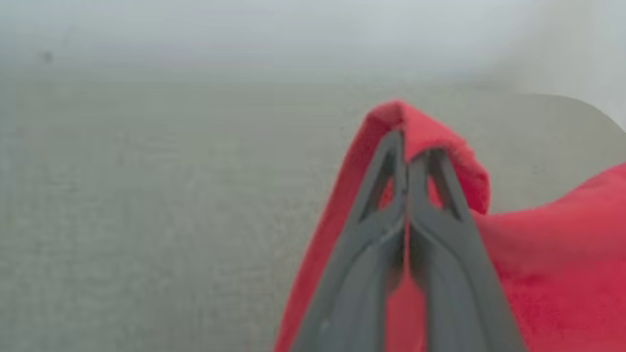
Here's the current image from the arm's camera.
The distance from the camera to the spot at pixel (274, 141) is 0.362 meters.
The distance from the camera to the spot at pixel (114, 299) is 0.255 meters.
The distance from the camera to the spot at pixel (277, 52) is 0.504 meters.
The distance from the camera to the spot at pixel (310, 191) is 0.346 meters.
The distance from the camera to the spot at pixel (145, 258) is 0.272 meters.
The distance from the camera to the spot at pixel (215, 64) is 0.489 meters.
